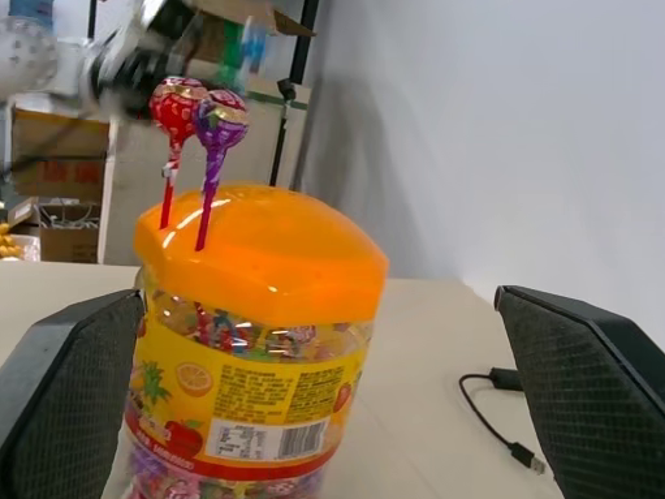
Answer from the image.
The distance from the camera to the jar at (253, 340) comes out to 9.6 inches.
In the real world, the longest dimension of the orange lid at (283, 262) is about 5.2 inches.
